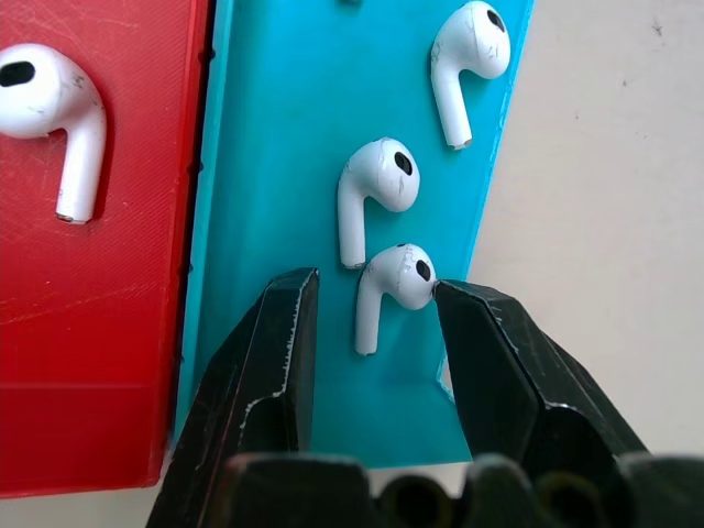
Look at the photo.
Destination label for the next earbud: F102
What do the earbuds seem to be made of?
Hard, glossy plastic
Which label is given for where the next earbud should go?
F102
If you measured straight from the tray @ column 276, row 165 to the earbud @ column 391, row 288 with a ruler, what would you get (mm)?
About 39 mm
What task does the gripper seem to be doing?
It seems to be picking up or placing white earbuds, sorting them between a red tray and a blue one.
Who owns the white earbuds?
Can't tell from the photo
Measure how far the surface at column 46, row 218 and the surface at column 65, row 355 are from each other. Give it in mm.
About 30 mm
